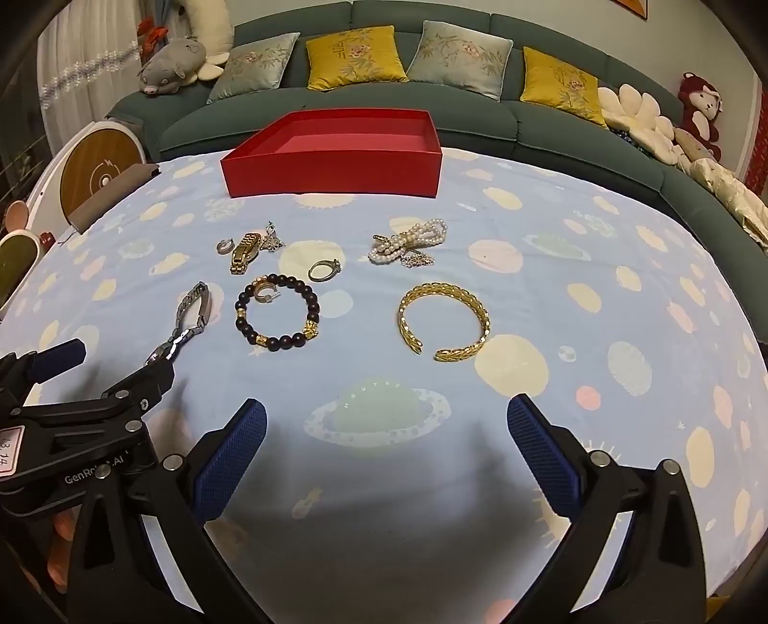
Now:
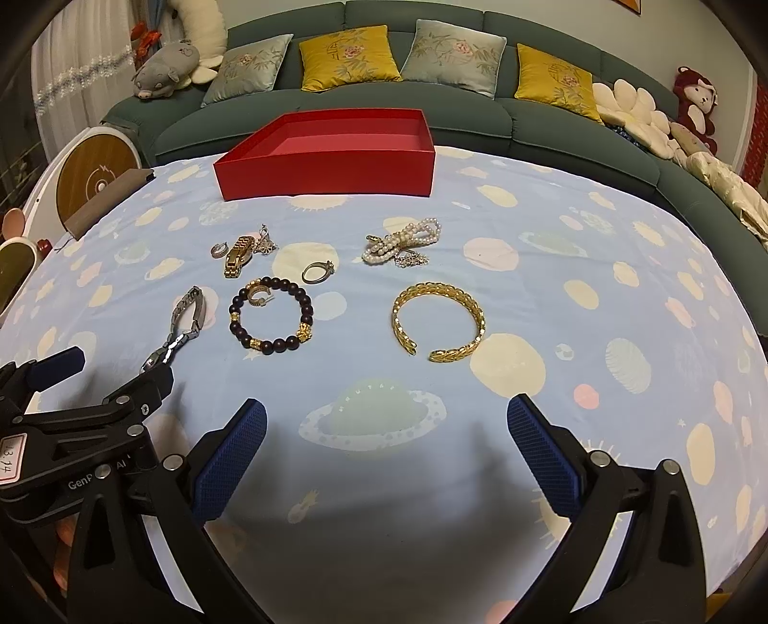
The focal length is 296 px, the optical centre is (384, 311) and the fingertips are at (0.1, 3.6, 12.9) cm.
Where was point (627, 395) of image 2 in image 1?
[627, 397]
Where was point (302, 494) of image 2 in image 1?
[305, 491]
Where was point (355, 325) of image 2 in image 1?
[361, 323]
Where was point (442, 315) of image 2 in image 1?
[447, 315]
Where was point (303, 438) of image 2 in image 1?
[308, 435]
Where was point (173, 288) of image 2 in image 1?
[178, 284]
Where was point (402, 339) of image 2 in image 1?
[407, 338]
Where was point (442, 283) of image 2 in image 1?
[447, 283]
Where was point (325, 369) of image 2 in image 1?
[331, 367]
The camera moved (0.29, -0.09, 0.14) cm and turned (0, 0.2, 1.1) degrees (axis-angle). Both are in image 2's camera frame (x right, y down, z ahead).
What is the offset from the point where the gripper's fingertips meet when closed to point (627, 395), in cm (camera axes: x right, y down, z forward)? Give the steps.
Same point in image 1: (627, 397)
Lens distortion: too large to triangulate
Depth by eye ≈ 14.1 cm
Right of the camera ≈ 16.1 cm
Down from the camera ≈ 5.6 cm
From the fingertips = (right, down, depth) - fingertips = (16.1, 5.6, 14.1) - (0.1, 3.6, 12.9) = (16.0, 2.0, 1.2) cm
Would closing now pinch that exact spot? no
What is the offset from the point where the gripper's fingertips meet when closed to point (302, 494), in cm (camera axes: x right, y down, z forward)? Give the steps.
Same point in image 1: (305, 491)
Lens distortion: too large to triangulate
Depth by eye ≈ 11.5 cm
Right of the camera ≈ -3.8 cm
Down from the camera ≈ 8.5 cm
From the fingertips = (right, down, depth) - fingertips = (-3.8, 8.5, 11.5) - (0.1, 3.6, 12.9) = (-3.9, 4.9, -1.4) cm
Would closing now pinch that exact spot? no
